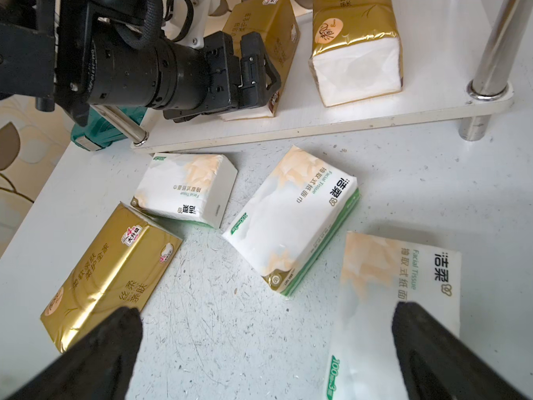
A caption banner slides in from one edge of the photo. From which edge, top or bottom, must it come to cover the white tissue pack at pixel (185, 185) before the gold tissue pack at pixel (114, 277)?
top
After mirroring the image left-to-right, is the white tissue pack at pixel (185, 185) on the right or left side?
right
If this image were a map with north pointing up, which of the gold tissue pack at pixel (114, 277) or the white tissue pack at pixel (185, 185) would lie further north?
the white tissue pack
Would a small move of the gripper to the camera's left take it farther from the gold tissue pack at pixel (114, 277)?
no
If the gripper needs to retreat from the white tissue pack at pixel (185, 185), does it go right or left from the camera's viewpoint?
right
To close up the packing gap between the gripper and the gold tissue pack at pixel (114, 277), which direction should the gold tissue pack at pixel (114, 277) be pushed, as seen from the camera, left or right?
right
